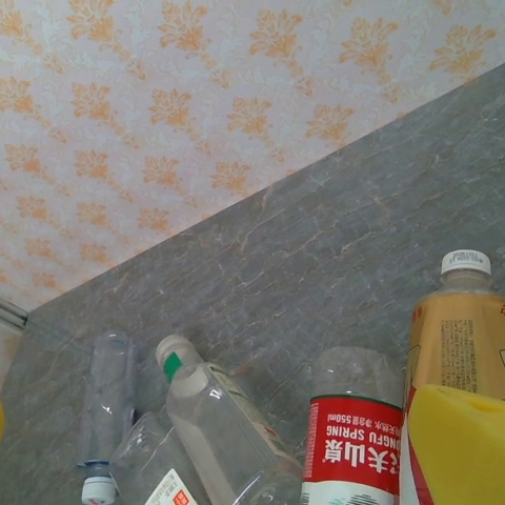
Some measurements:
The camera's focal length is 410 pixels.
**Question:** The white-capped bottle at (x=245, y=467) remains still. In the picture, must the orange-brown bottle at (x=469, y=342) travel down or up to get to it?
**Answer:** Down

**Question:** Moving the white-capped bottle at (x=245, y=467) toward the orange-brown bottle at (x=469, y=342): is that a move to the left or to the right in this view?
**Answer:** Right

